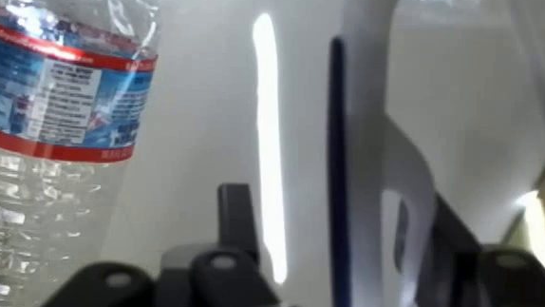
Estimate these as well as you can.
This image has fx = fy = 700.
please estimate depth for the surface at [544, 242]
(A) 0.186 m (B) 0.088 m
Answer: (A)
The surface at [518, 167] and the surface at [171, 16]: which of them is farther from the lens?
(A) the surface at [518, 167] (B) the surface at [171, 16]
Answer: (B)
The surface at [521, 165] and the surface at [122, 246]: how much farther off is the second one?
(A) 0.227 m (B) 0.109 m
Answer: (B)
